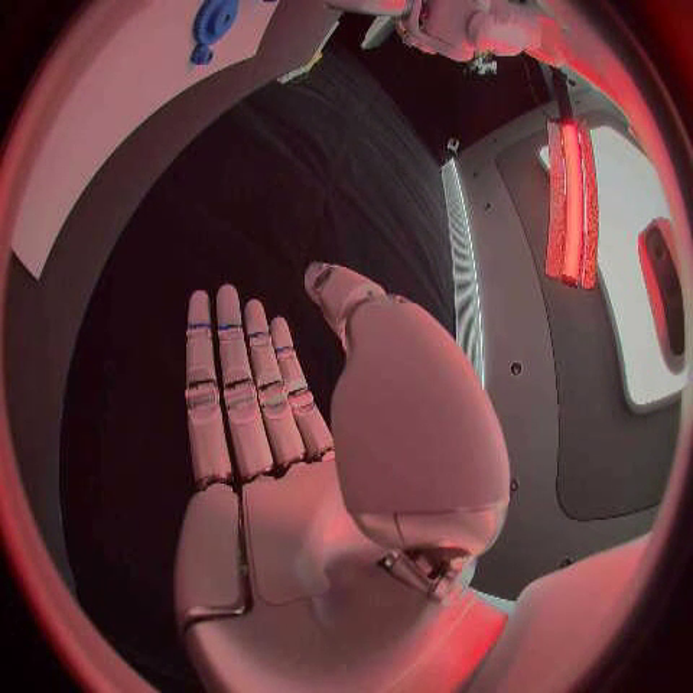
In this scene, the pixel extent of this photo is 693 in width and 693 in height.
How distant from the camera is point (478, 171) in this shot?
4.756ft

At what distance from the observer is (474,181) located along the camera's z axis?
148.3 centimetres
